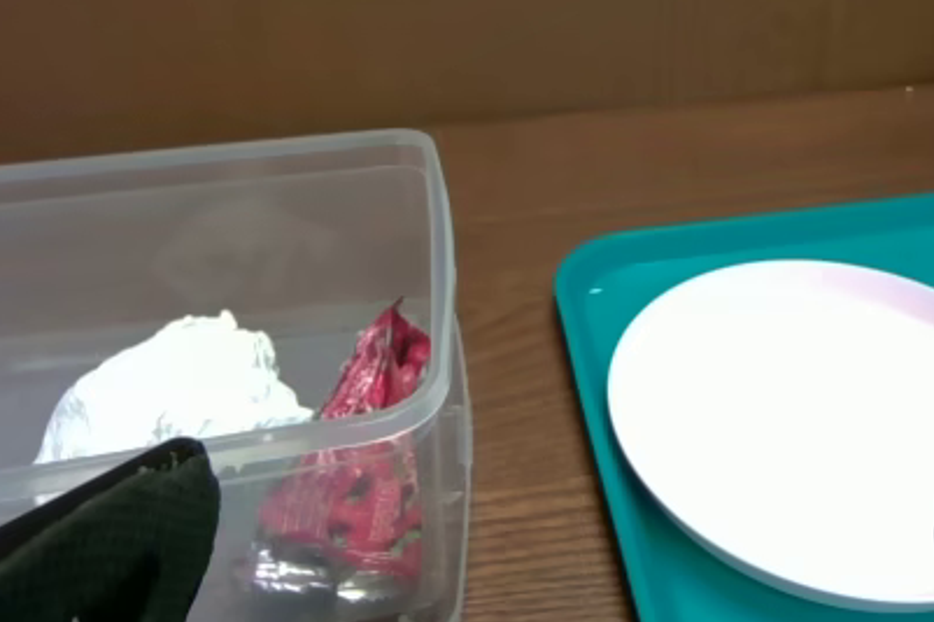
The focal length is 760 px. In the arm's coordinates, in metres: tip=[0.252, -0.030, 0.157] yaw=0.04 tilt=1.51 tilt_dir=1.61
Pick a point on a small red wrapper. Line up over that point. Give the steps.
Small red wrapper: at (338, 511)
Going straight down, the gripper lands: below the picture
Offset right in the picture ~ -0.066 m
Offset up in the picture ~ 0.072 m
Picture right, in the arm's axes = (cos(yaw), sin(yaw)) = (cos(0.04), sin(0.04)) = (0.999, 0.040)
Picture up, in the arm's axes = (-sin(yaw), cos(yaw)) = (-0.040, 0.999)
Move = offset right * picture right + offset up * picture up = -0.066 * (0.999, 0.040) + 0.072 * (-0.040, 0.999) = (-0.069, 0.069) m
New position = tip + move = (0.252, -0.030) + (-0.069, 0.069) = (0.183, 0.039) m
Distance to move = sqrt((-0.069)**2 + 0.069**2) = 0.098 m
Lined up before the move (within 0.02 m)? 0.098 >= 0.02, so no
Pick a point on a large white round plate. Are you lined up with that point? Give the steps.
Large white round plate: at (809, 376)
Going straight down, the gripper lands: below the picture
Offset right in the picture ~ 0.101 m
Offset up in the picture ~ 0.194 m
Picture right, in the arm's axes = (cos(yaw), sin(yaw)) = (cos(0.04), sin(0.04)) = (0.999, 0.040)
Picture up, in the arm's axes = (-sin(yaw), cos(yaw)) = (-0.040, 0.999)
Move = offset right * picture right + offset up * picture up = 0.101 * (0.999, 0.040) + 0.194 * (-0.040, 0.999) = (0.093, 0.198) m
New position = tip + move = (0.252, -0.030) + (0.093, 0.198) = (0.345, 0.168) m
Distance to move = sqrt(0.093**2 + 0.198**2) = 0.219 m
Lined up (within 0.02 m)? 0.219 >= 0.02, so no
